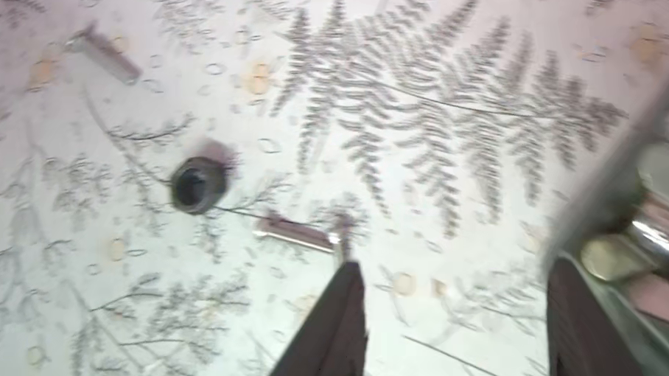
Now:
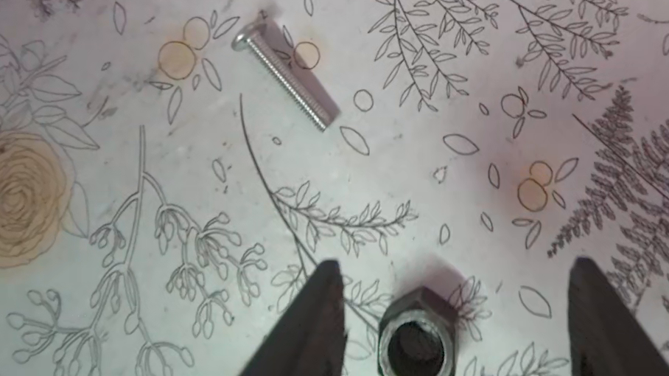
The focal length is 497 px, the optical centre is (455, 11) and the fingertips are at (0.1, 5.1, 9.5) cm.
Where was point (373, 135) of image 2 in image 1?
[163, 79]
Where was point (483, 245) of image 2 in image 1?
[234, 122]
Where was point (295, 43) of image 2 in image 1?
[111, 40]
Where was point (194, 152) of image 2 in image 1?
[60, 123]
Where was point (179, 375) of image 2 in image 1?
[68, 258]
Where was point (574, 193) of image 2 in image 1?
[282, 76]
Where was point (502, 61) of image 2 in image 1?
[232, 14]
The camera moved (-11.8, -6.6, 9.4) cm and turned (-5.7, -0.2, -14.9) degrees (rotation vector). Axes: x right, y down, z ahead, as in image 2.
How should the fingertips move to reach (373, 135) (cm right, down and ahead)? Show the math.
Match in image 1: (163, 79)
Lens distortion: small
Without the rotation = (163, 79) rotated by (5.7, 0.2, 14.9) degrees = (164, -47)
Shift in x = 164 − 373 = -209 px
Pixels from centre = 164 − 455 = -291 px
Depth = (focal length × move right − pixels from centre × move ahead) ÷ shift = (497 × (-11.8) − (-291) × 9.4) ÷ (-209) = (-5864.6 − (-2735.4)) ÷ (-209) = -3129.2 ÷ (-209) = 15.0 cm
Right of the camera ≈ -2.5 cm
Down from the camera ≈ 3.5 cm
Offset = (right, down, depth) − fingertips = (-2.5, 3.5, 15.0) − (0.1, 5.1, 9.5) = (-2.6, -1.6, 5.5) cm
Between the fingers? no
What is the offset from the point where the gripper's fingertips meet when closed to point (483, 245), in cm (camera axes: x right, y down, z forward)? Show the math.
Match in image 1: (234, 122)
Lens distortion: small
Without the rotation = (234, 122) rotated by (5.7, 0.2, 14.9) degrees = (224, 12)
Shift in x = 224 − 483 = -259 px
Pixels from centre = 224 − 455 = -231 px
Depth = (focal length × move right − pixels from centre × move ahead) ÷ shift = (497 × (-11.8) − (-231) × 9.4) ÷ (-259) = (-5864.6 − (-2171.4)) ÷ (-259) = -3693.2 ÷ (-259) = 14.3 cm
Right of the camera ≈ 0.8 cm
Down from the camera ≈ 6.2 cm
Offset = (right, down, depth) − fingertips = (0.8, 6.2, 14.3) − (0.1, 5.1, 9.5) = (0.7, 1.1, 4.8) cm
Between the fingers? no
